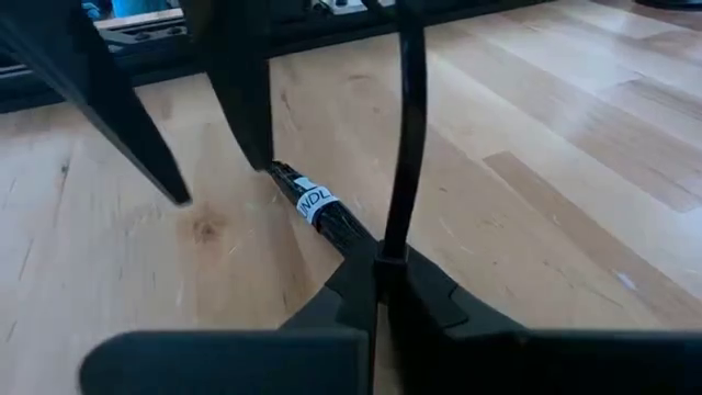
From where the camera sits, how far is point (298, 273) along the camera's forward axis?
0.396 feet

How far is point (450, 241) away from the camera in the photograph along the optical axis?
0.125 metres

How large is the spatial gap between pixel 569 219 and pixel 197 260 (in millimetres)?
135

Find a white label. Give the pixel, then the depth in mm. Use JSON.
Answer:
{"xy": [315, 205], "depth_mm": 132}

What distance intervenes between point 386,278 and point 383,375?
3.0 centimetres

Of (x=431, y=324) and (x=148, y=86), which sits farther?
(x=148, y=86)

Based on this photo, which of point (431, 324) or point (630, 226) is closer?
point (431, 324)

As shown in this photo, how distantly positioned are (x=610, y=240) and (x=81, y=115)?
275 mm

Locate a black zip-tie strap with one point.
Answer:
[405, 131]

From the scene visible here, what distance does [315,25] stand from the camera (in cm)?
26.2

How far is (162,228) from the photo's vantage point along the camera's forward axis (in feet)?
0.462

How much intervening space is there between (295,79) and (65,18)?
153 mm

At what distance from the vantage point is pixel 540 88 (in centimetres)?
19.6

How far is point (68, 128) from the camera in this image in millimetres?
203

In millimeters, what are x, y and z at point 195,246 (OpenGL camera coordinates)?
(-58, -18, -133)

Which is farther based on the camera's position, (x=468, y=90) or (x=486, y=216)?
(x=468, y=90)

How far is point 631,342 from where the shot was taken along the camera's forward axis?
1.34 inches

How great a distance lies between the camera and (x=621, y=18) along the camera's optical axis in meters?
0.253

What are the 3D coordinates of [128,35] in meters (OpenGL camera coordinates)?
(-0.149, 0.110, -0.237)
